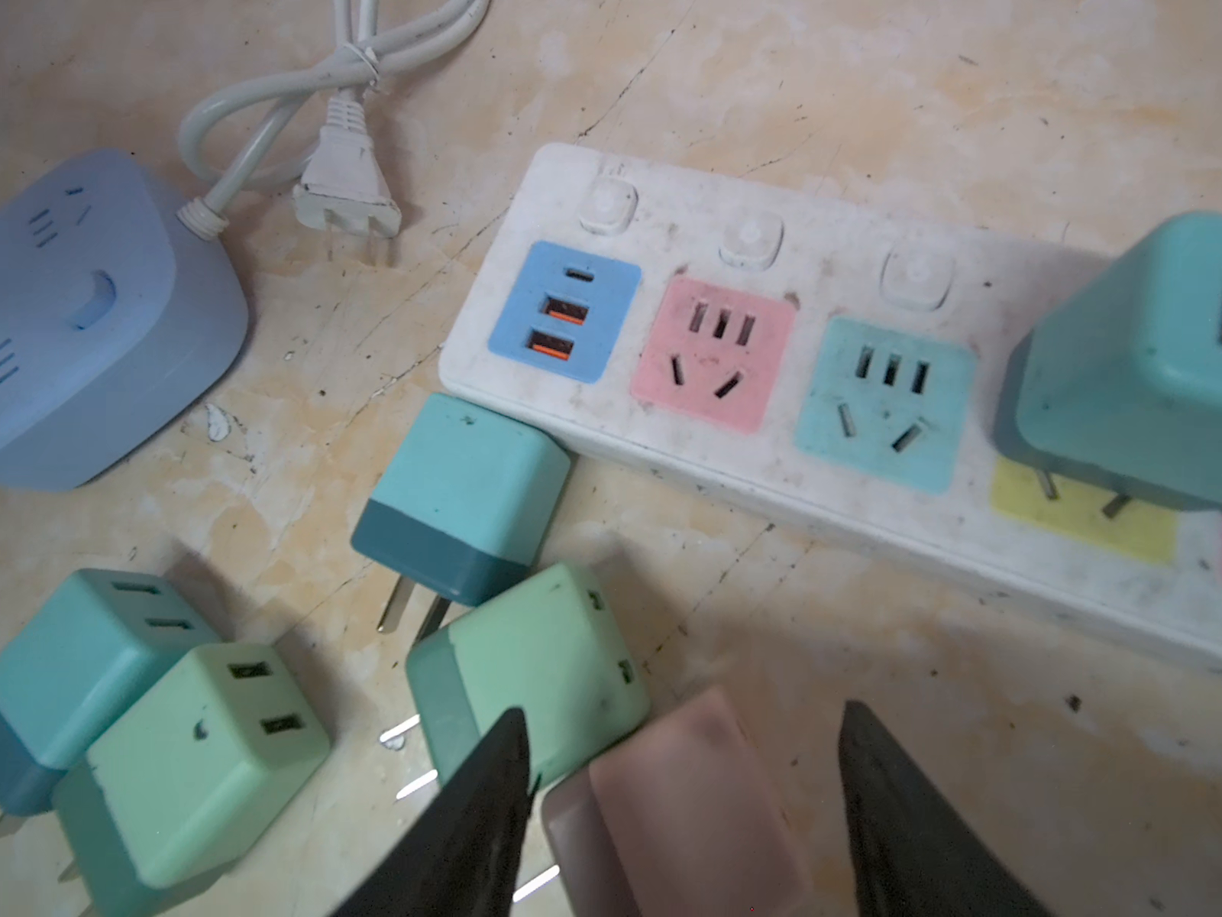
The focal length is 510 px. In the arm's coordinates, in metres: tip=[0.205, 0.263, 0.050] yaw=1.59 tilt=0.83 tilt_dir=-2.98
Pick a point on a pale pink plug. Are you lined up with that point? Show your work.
Pale pink plug: at (679, 816)
Spot straight below the gripper: (687, 732)
Offset right in the picture ≈ -0.002 m
Offset up in the picture ≈ -0.015 m
Picture right, in the arm's axes = (cos(yaw), sin(yaw)) = (cos(1.59), sin(1.59)) = (-0.019, 1.000)
Picture up, in the arm's axes = (-sin(yaw), cos(yaw)) = (-1.000, -0.019)
Move = offset right × picture right + offset up × picture up = -0.002 × (-0.019, 1.000) + (-0.015) × (-1.000, -0.019) = (0.015, -0.002) m
Goal = tip + move = (0.205, 0.263) + (0.015, -0.002) = (0.220, 0.261) m
Distance to move = √(0.015² + (-0.002)²) = 0.015 m
Lined up (within 0.02 m)? 0.015 < 0.02, so yes
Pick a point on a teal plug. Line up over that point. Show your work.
Teal plug: at (467, 494)
Spot straight below the gripper: (687, 732)
Offset right in the picture ≈ -0.057 m
Offset up in the picture ≈ 0.050 m
Picture right, in the arm's axes = (cos(yaw), sin(yaw)) = (cos(1.59), sin(1.59)) = (-0.019, 1.000)
Picture up, in the arm's axes = (-sin(yaw), cos(yaw)) = (-1.000, -0.019)
Move = offset right × picture right + offset up × picture up = -0.057 × (-0.019, 1.000) + 0.050 × (-1.000, -0.019) = (-0.049, -0.058) m
Goal = tip + move = (0.205, 0.263) + (-0.049, -0.058) = (0.156, 0.205) m
Distance to move = √((-0.049)² + (-0.058)²) = 0.076 m
Lined up to begin with (within 0.02 m)? 0.076 ≥ 0.02, so no
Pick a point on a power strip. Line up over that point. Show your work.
Power strip: at (679, 229)
Spot straight below the gripper: (687, 732)
Offset right in the picture ≈ -0.002 m
Offset up in the picture ≈ 0.115 m
Picture right, in the arm's axes = (cos(yaw), sin(yaw)) = (cos(1.59), sin(1.59)) = (-0.019, 1.000)
Picture up, in the arm's axes = (-sin(yaw), cos(yaw)) = (-1.000, -0.019)
Move = offset right × picture right + offset up × picture up = -0.002 × (-0.019, 1.000) + 0.115 × (-1.000, -0.019) = (-0.115, -0.004) m
Goal = tip + move = (0.205, 0.263) + (-0.115, -0.004) = (0.090, 0.259) m
Distance to move = √((-0.115)² + (-0.004)²) = 0.115 m
Lined up to begin with (within 0.02 m)? 0.115 ≥ 0.02, so no
